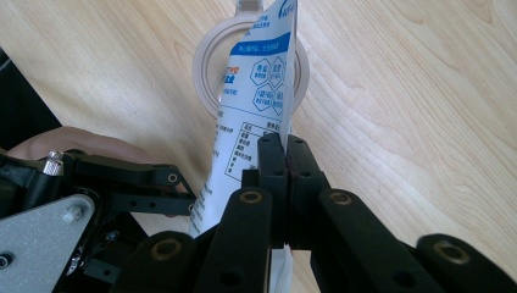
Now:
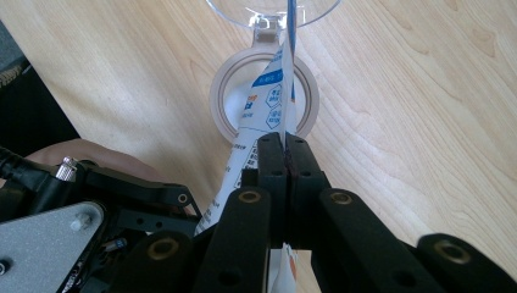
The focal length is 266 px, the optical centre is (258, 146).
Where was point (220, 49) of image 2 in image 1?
[204, 28]
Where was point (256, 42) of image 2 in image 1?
[239, 10]
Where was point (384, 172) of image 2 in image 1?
[382, 148]
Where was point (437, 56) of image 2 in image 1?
[431, 25]
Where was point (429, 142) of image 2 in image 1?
[428, 114]
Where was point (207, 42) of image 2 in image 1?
[191, 21]
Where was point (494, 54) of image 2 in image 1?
[491, 19]
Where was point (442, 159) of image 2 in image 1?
[441, 131]
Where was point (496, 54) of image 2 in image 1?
[494, 19]
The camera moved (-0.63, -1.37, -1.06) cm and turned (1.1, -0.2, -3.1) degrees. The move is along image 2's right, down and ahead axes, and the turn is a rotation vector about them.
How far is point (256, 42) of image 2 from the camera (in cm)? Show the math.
In image 1: (239, 10)
Lens distortion: small
Without the rotation = (239, 10) rotated by (-1.1, 0.2, 3.1) degrees = (247, 16)
Shift in y = 16 - 42 = -26 px
Pixels from centre = 16 - 146 = -130 px
Depth = (focal length × move down - pixels from centre × move ahead) / shift = (266 × (-1.37) - (-130) × (-1.06)) / (-26) = (-364.42 - 137.8) / (-26) = -502.22 / (-26) = 19.3 cm
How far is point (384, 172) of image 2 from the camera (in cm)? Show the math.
In image 1: (382, 148)
Lens distortion: small
Without the rotation = (382, 148) rotated by (-1.1, 0.2, 3.1) degrees = (383, 160)
Shift in y = 160 - 172 = -12 px
Pixels from centre = 160 - 146 = 14 px
Depth = (focal length × move down - pixels from centre × move ahead) / shift = (266 × (-1.37) - 14 × (-1.06)) / (-12) = (-364.42 - (-14.84)) / (-12) = -349.58 / (-12) = 29.1 cm
